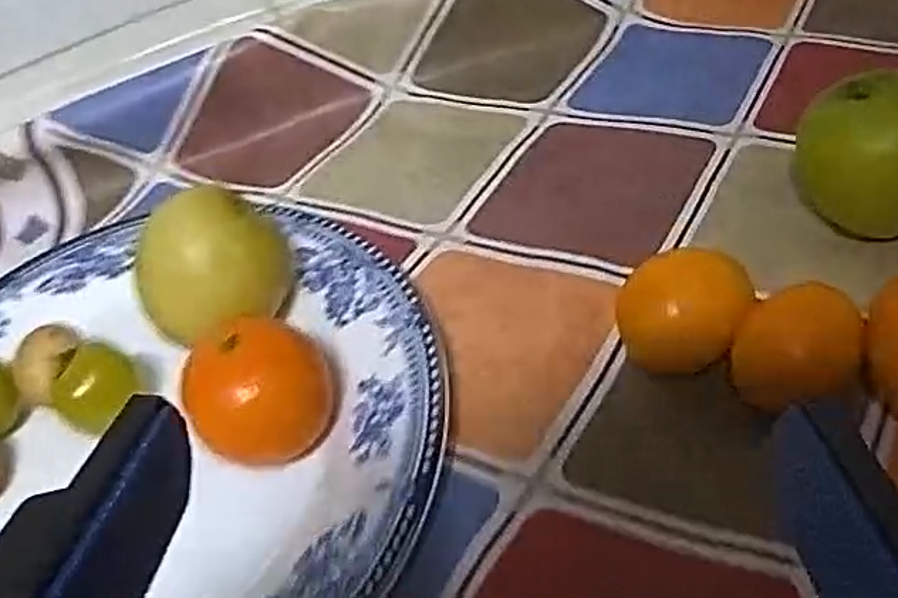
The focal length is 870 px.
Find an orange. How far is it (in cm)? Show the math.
Pixel: (682, 301)
Endpoints: (615, 310), (748, 310)
Apparent span = 748 - 615 = 133 px
Actual span ≈ 3.4 cm
Distance from the camera = focal length · actual span / apparent span = 870 · 3.4 / 133 = 22.2 cm
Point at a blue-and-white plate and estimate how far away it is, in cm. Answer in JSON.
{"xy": [279, 558], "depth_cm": 19.5}
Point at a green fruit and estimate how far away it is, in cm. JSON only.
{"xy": [871, 166], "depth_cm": 22.5}
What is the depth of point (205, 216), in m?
0.25
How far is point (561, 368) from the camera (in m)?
0.23
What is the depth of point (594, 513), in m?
0.20
